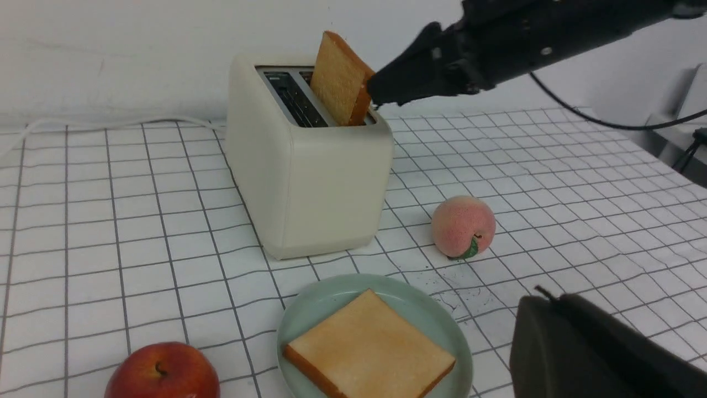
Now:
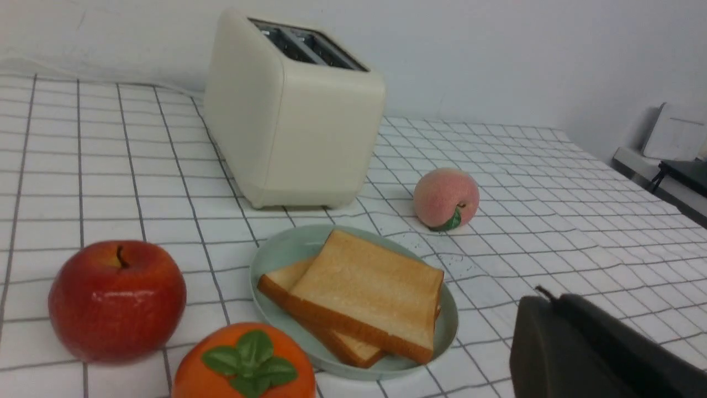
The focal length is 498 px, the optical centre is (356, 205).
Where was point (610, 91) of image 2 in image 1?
[640, 63]
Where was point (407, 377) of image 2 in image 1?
out of view
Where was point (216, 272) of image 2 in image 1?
[247, 339]
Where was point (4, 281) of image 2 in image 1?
[64, 375]
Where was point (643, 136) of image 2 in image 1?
[678, 99]
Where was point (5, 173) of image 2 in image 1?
[53, 253]
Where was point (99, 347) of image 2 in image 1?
out of view
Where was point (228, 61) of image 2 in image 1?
[243, 116]
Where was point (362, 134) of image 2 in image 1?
[375, 188]
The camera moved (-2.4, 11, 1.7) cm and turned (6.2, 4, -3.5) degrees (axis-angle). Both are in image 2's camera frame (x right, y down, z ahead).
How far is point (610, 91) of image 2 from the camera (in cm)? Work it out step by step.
Match in image 1: (640, 63)
Lens distortion: small
Without the rotation = (640, 63) rotated by (-6.2, -4, 3.5) degrees = (596, 139)
Disparity in y = 139 - 91 = 48 px
Pixels from centre = 139 - 205 = -66 px
Depth = (focal length * move down - pixels from centre * move ahead) / disparity = (498 * 11 - (-66) * 1.7) / 48 = (5478 - (-112.2)) / 48 = 5590.2 / 48 = 116.5 cm
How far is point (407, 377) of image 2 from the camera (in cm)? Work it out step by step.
Match in image 1: out of view, so can't triangulate
Estimated depth: about 38.6 cm
